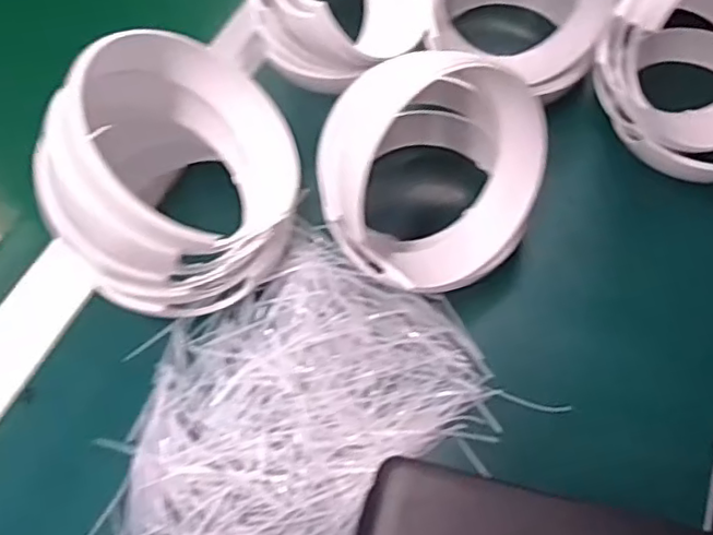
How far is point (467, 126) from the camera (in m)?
0.324
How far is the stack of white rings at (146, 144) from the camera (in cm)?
34.6
